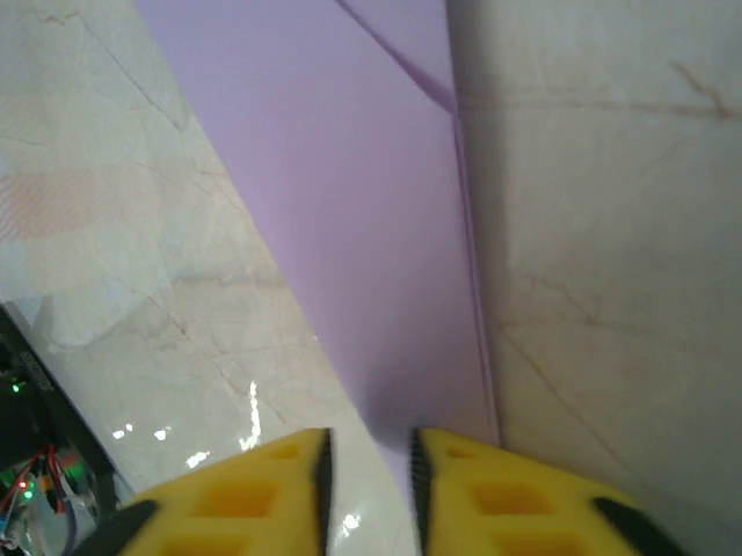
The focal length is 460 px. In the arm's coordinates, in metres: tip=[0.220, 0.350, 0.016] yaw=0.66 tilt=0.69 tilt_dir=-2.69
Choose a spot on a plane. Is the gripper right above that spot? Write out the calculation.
Plane: at (359, 232)
Where the gripper would land: (391, 435)
Error right in the image: about -0.006 m
Error up in the image: about 0.044 m
Image right, in the arm's axes = (cos(yaw), sin(yaw)) = (cos(0.66), sin(0.66)) = (0.790, 0.613)
Image up, in the arm's axes = (-sin(yaw), cos(yaw)) = (-0.613, 0.790)
Move = error right * image right + error up * image up = -0.006 * (0.790, 0.613) + 0.044 * (-0.613, 0.790) = (-0.032, 0.031) m
New position = tip + move = (0.220, 0.350) + (-0.032, 0.031) = (0.188, 0.381) m
Distance to move = sqrt((-0.032)^2 + 0.031^2) = 0.045 m
Lined up (within 0.02 m)? 0.045 >= 0.02, so no
